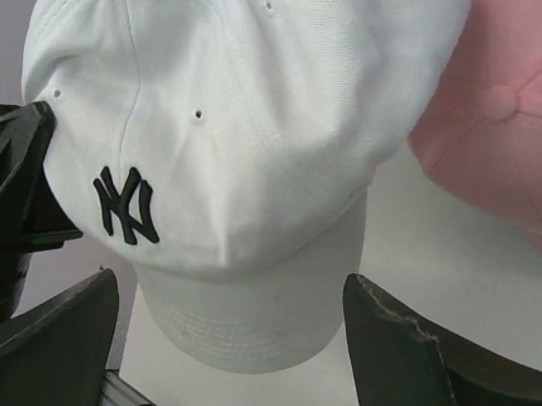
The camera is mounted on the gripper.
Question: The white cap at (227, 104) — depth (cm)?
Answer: ~20.1 cm

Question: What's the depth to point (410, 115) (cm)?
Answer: ~19.7 cm

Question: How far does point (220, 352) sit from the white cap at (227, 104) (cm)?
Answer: ~12.6 cm

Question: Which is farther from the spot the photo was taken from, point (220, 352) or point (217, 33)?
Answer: point (220, 352)

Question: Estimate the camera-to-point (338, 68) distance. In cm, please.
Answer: ~18.8 cm

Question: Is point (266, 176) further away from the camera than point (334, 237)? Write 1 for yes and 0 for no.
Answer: 0

